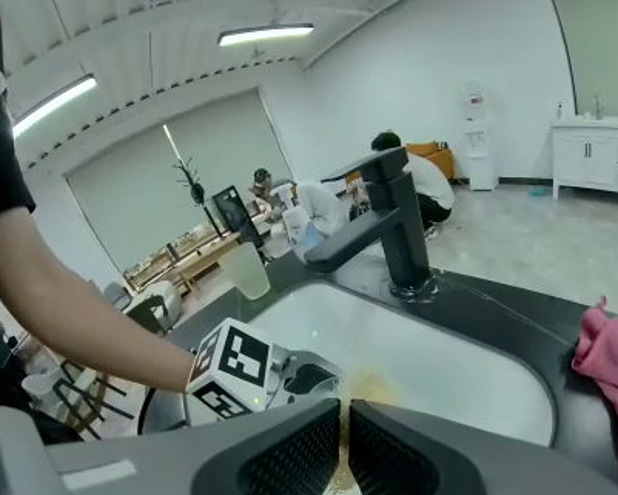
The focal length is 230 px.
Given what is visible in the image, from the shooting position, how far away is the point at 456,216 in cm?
210.2

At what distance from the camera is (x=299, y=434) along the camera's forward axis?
0.237 ft

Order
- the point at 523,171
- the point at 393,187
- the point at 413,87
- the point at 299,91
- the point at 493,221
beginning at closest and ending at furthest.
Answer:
the point at 393,187 → the point at 493,221 → the point at 523,171 → the point at 413,87 → the point at 299,91

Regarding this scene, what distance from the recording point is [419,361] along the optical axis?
0.728ft

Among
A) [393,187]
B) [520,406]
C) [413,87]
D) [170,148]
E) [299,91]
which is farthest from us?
[299,91]

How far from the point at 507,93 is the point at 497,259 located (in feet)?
7.137

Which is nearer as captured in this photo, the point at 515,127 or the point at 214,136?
the point at 515,127

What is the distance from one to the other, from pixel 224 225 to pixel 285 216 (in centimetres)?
345.7

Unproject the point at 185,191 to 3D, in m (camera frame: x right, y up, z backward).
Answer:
(-2.036, 0.942, -3.759)

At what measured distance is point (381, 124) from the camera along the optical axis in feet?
11.711

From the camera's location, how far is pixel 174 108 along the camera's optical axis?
3405 mm

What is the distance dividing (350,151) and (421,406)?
476.6cm

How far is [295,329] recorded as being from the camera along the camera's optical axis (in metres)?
0.377

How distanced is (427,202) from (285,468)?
2.116 meters

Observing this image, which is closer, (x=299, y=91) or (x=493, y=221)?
(x=493, y=221)

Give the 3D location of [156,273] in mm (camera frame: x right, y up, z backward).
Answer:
(-2506, -358, -3572)

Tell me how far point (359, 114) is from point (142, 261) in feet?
14.237

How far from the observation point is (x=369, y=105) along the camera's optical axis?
358.5 cm

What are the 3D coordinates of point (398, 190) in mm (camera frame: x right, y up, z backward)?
(92, 62, -235)

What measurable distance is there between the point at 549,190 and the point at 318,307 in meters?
3.104

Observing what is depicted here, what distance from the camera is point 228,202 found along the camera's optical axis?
3602 millimetres

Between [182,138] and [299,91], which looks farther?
[299,91]

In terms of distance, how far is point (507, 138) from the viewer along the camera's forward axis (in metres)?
2.121
